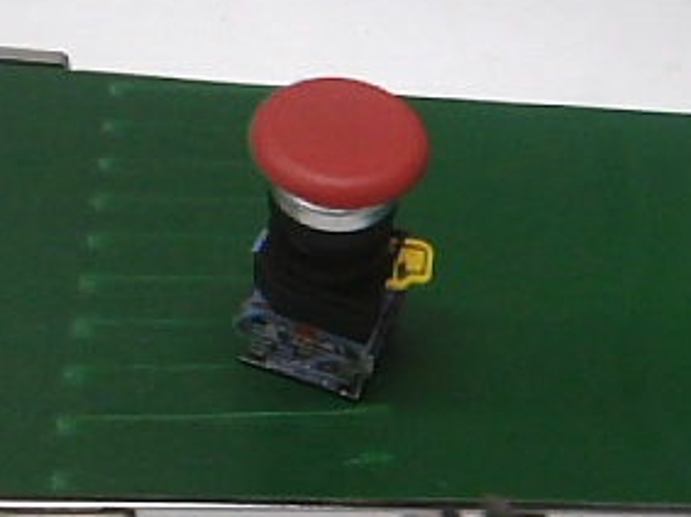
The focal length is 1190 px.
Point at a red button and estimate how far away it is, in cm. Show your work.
Pixel: (333, 140)
Endpoints: (250, 143), (428, 143)
Size in pixels = 428 - 250 = 178 px
Physical size ≈ 3.9 cm
Distance = focal length * physical size / size in pixels = 1190 * 3.9 / 178 = 26.1 cm
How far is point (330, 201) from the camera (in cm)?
25.2
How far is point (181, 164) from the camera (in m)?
0.346
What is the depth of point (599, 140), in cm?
38.0
